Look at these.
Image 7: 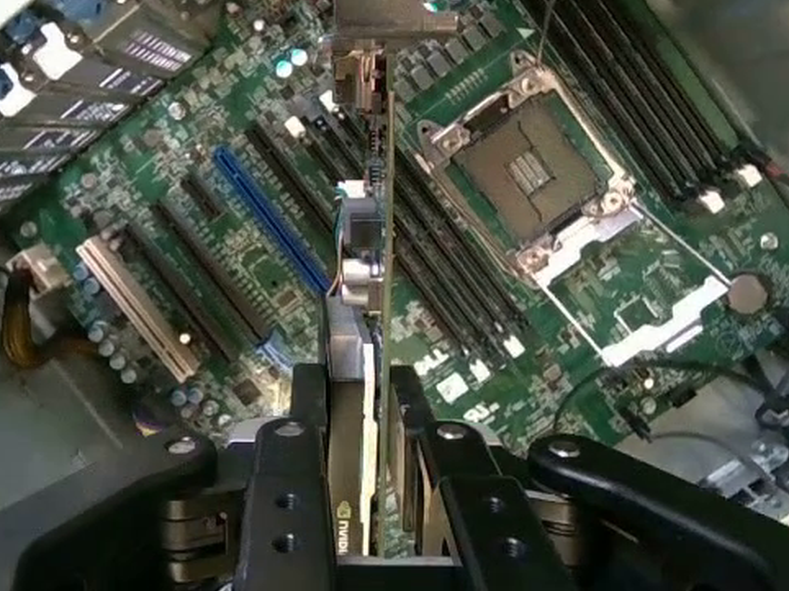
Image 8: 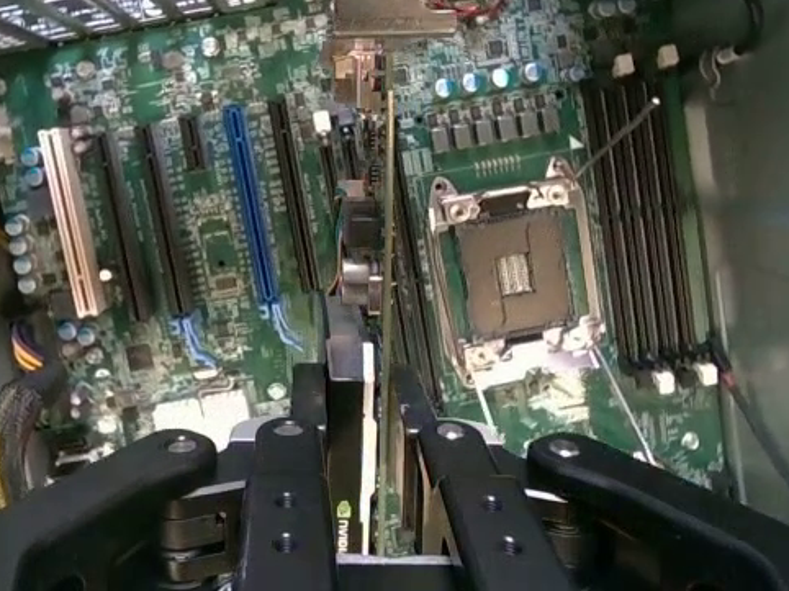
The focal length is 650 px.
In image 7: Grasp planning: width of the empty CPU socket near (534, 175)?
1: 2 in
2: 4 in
1: 2 in
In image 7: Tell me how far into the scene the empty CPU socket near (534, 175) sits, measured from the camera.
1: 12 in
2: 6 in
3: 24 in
1: 12 in
